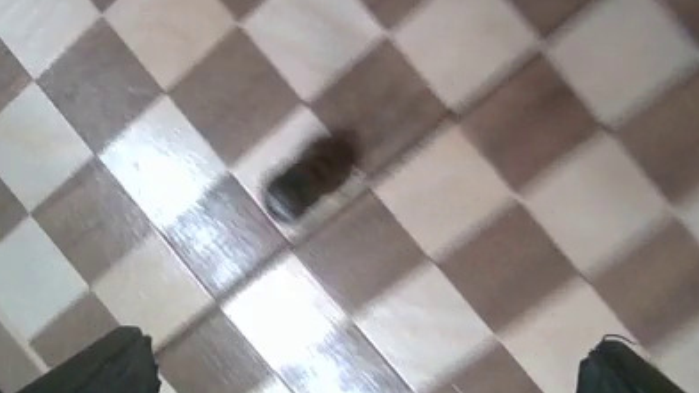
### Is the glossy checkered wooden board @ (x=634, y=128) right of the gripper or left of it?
Right.

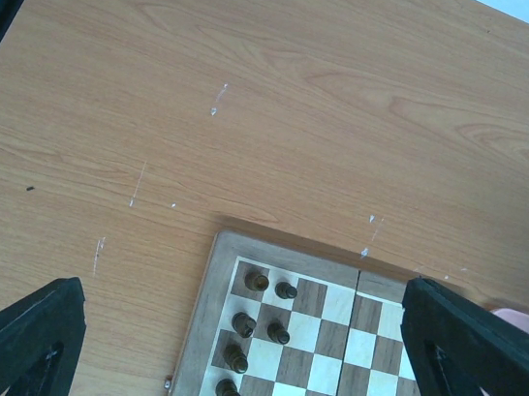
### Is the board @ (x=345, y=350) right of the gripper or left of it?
Right.

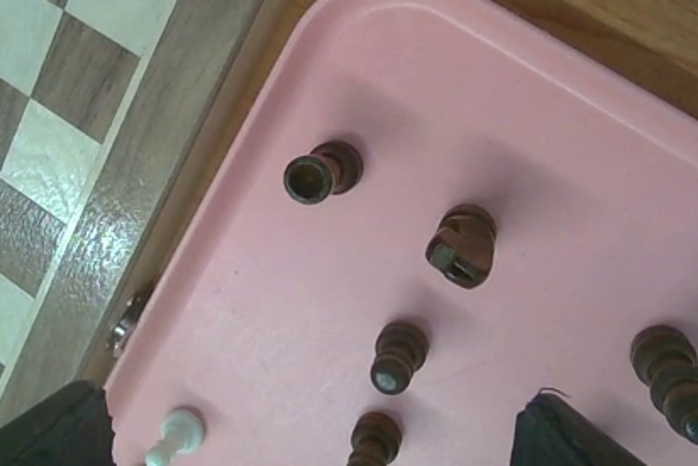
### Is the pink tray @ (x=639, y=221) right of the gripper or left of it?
Right.

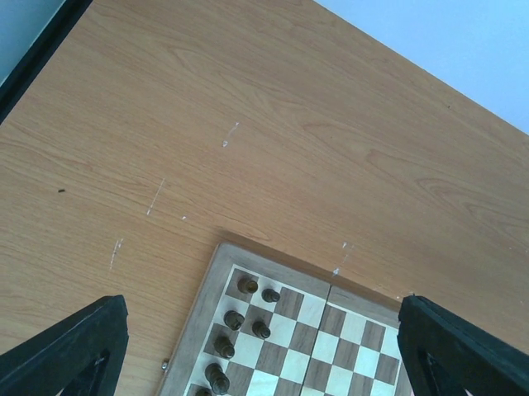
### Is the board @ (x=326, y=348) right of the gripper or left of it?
Right.

